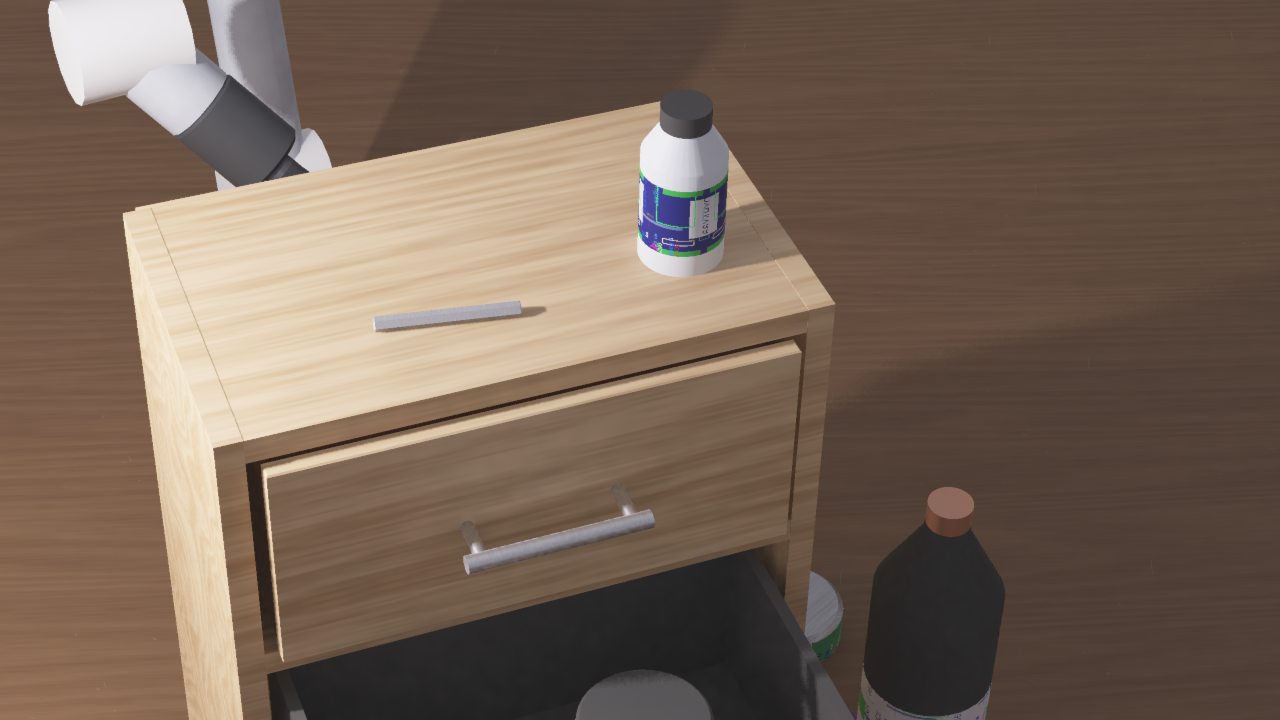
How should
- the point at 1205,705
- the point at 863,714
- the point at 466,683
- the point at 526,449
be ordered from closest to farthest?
the point at 526,449 < the point at 466,683 < the point at 863,714 < the point at 1205,705

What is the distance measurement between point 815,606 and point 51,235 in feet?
2.708

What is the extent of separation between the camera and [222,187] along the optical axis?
2.203 meters

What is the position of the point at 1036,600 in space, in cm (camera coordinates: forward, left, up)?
(206.3, -31.1, -18.9)

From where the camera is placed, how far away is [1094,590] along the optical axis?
2.073m

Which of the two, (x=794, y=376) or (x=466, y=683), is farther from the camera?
(x=466, y=683)

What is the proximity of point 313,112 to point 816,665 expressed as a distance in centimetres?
112.1

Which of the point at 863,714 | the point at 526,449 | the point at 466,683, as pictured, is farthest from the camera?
the point at 863,714

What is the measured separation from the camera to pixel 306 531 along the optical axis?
1.457 meters

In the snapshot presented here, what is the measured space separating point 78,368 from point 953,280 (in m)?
0.776

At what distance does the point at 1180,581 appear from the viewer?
2083 mm

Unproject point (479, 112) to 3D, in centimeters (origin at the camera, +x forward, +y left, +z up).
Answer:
(254.6, 15.6, 24.0)

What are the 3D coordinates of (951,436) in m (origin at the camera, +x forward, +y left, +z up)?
(2.207, -0.262, -0.064)

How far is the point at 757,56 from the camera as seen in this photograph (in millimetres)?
2630

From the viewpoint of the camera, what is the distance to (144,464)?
2157 millimetres

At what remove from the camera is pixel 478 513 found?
1498 mm

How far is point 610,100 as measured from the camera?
256.6cm

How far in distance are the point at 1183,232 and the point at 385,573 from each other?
115.6 cm

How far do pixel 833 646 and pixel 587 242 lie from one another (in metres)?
0.564

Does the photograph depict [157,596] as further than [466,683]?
Yes

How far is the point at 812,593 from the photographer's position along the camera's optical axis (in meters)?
2.014

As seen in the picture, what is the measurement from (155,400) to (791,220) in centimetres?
93.4

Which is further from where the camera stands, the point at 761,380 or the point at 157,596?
the point at 157,596
